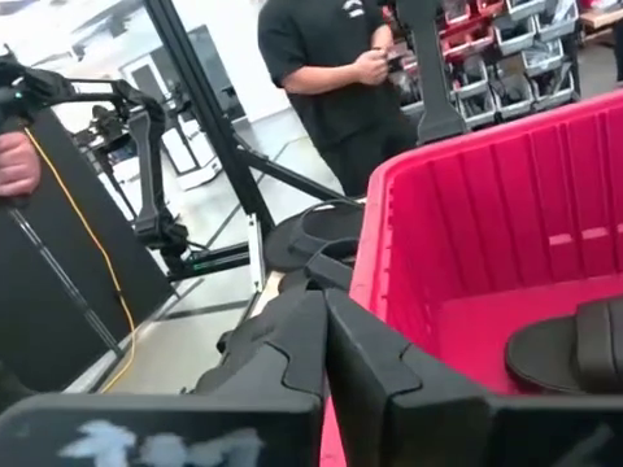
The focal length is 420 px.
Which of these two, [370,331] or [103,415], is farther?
[370,331]

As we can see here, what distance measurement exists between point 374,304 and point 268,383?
0.230m

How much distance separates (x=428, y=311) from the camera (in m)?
0.461

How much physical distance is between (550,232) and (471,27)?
2.162 meters

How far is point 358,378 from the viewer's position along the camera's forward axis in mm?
74

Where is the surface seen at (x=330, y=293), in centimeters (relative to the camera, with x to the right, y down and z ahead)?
(0.4, 1.5, 10.3)

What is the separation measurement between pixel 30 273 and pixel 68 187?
0.582 metres

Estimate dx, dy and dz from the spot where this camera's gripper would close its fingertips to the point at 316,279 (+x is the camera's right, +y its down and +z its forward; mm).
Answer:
(4, 53, 552)

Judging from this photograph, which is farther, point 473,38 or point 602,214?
point 473,38

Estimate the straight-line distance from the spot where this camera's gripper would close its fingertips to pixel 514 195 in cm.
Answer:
39.0

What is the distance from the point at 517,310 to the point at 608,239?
0.111 metres

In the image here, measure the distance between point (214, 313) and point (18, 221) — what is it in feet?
4.221

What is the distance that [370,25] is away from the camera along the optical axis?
1540mm

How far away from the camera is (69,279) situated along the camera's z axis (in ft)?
8.213

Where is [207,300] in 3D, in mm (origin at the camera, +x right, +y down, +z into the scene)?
(-745, 475, 2924)

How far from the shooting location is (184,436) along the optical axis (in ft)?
0.113

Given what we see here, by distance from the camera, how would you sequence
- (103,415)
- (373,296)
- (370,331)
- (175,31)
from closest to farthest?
(103,415) < (370,331) < (373,296) < (175,31)

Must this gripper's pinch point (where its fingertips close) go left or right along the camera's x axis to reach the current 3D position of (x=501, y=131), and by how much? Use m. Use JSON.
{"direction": "right", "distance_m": 0.182}

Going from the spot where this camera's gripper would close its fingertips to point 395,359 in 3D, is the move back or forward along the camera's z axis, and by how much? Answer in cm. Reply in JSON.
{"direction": "back", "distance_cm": 4.1}

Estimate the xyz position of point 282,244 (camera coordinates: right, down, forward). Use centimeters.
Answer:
(-5.6, 2.1, 78.5)

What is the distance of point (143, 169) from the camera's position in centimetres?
89.3

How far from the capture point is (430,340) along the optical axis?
1.387ft

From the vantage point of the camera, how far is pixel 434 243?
1.557 ft

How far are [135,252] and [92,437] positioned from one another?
3.132m

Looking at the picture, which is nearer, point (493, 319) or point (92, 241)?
point (493, 319)

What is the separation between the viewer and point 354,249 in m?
0.690

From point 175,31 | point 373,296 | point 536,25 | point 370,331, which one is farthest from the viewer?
point 536,25
